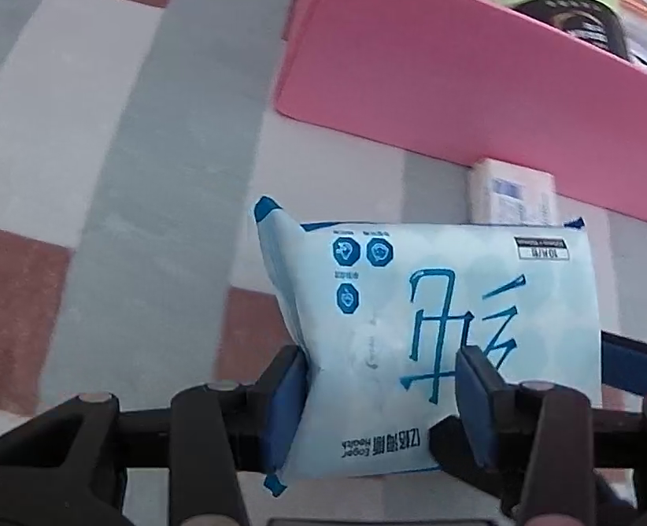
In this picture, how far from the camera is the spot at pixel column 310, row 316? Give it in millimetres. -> 147 mm
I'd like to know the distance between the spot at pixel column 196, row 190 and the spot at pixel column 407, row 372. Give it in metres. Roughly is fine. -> 0.13 m
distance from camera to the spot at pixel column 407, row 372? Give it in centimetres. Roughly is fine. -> 15 cm
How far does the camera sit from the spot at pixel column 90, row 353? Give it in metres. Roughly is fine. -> 0.21 m
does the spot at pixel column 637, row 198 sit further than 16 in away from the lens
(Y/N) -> N
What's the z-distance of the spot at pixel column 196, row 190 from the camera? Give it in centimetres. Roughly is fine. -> 24 cm
